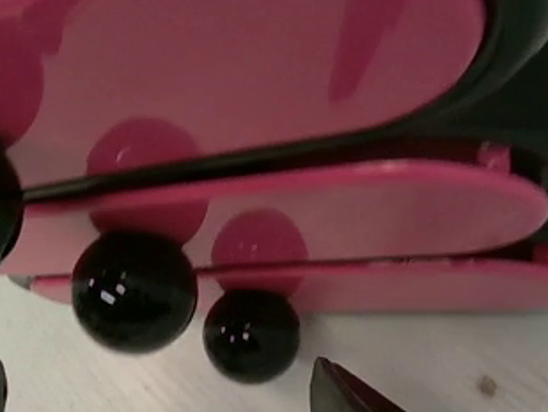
<question>So is the spot at column 453, row 221 further from the camera than 88 mm, would you say? True or false?</question>
<answer>True</answer>
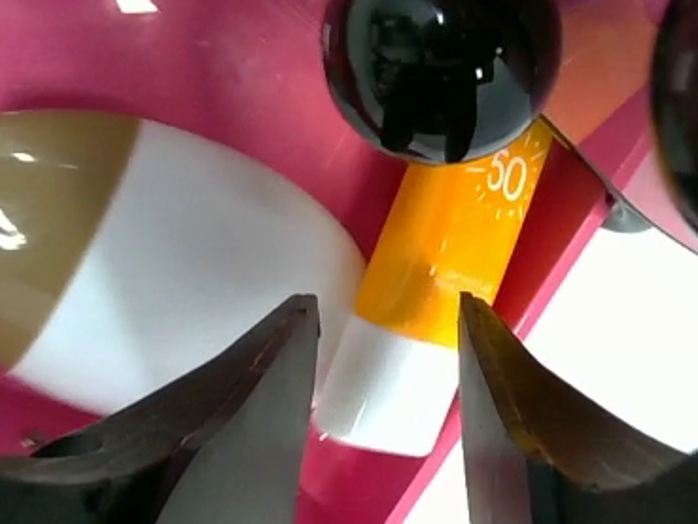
<question>So is the spot at column 441, row 386 further from the camera than 400 mm, would you say? True or false?</question>
<answer>False</answer>
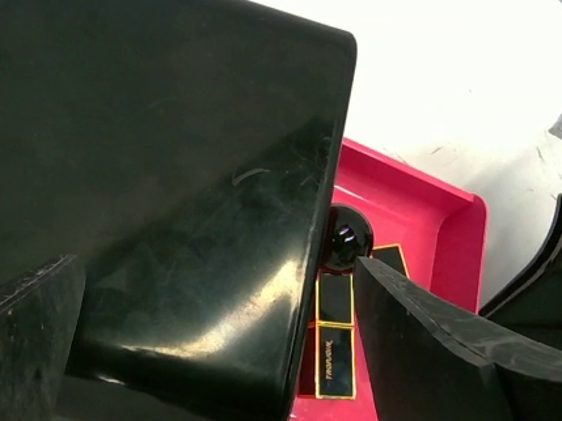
<question>So is the spot at column 147, row 97 further from the camera than 300 mm, would you say? True or false?</question>
<answer>False</answer>
